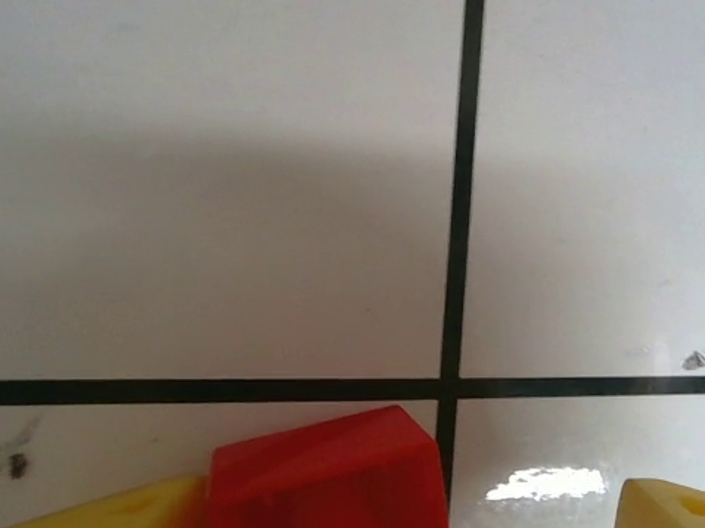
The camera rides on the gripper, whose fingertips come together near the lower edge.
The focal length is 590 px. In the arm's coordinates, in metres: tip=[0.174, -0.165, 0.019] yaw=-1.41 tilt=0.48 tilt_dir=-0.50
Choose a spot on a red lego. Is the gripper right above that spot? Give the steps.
Red lego: pixel (329, 519)
Spot straight below the gripper: (415, 506)
Gap right in the image ≈ -0.015 m
Gap up in the image ≈ 0.006 m (measured in the arm's xy plane; from this camera angle, the point appears below the landing spot)
Image right, in the arm's axes = (cos(yaw), sin(yaw)) = (cos(-1.41), sin(-1.41)) = (0.160, -0.987)
Image up, in the arm's axes = (-sin(yaw), cos(yaw)) = (0.987, 0.160)
Move = gap right × image right + gap up × image up = -0.015 × (0.160, -0.987) + 0.006 × (0.987, 0.160) = (0.004, 0.016) m
Goal = tip + move = (0.174, -0.165) + (0.004, 0.016) = (0.178, -0.149) m
Length of the move = √(0.004² + 0.016²) = 0.016 m
Lined up (within 0.02 m)? 0.016 < 0.02, so yes
